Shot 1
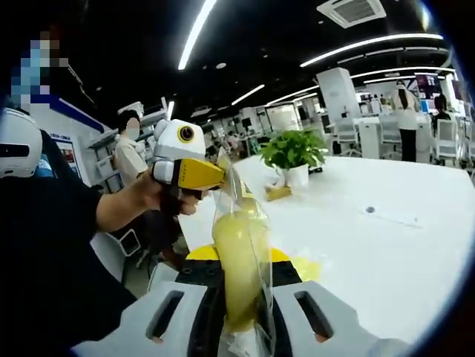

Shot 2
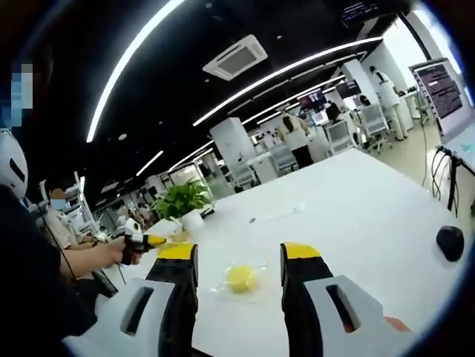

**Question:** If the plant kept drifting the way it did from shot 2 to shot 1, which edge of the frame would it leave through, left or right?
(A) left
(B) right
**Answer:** B

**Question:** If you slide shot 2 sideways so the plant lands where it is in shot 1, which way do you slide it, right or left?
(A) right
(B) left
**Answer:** A

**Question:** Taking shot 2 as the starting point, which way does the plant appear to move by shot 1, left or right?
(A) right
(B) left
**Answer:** A

